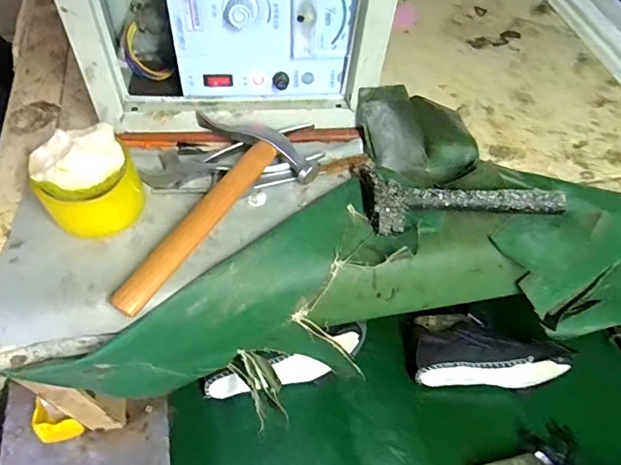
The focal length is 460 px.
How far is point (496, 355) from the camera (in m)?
0.731
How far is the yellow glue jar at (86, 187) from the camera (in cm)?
43.5
